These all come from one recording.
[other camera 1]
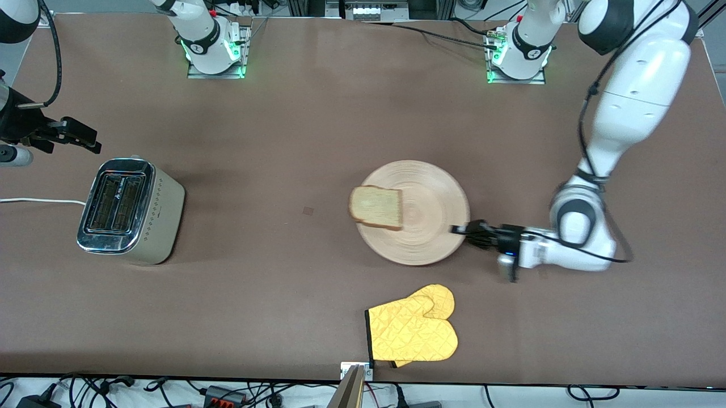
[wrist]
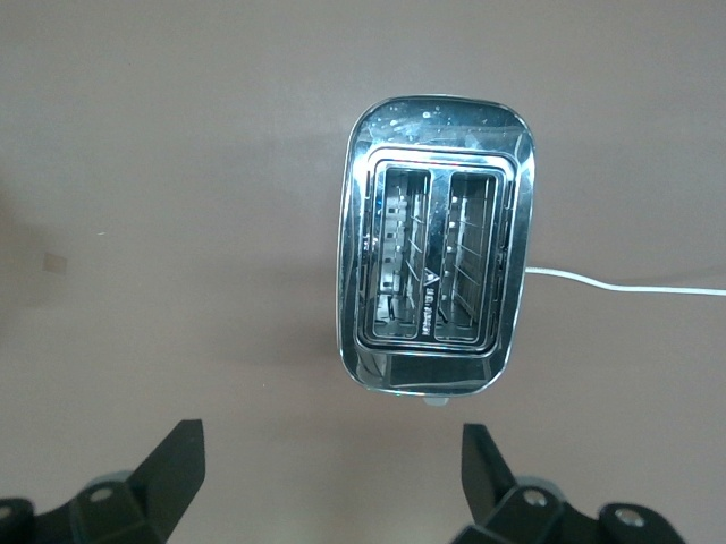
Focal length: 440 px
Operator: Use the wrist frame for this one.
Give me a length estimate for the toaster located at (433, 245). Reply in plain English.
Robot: Roughly 24.8 cm.
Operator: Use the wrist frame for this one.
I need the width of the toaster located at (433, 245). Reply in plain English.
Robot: It's about 15.4 cm across.
